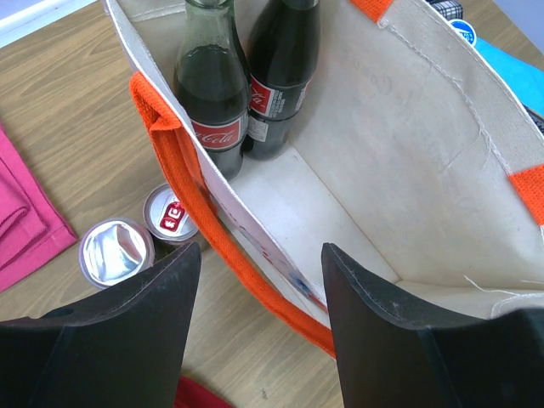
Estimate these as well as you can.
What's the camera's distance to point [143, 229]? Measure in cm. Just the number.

26.3

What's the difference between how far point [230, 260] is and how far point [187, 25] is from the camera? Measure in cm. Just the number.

10.3

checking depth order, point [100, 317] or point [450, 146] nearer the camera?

point [100, 317]

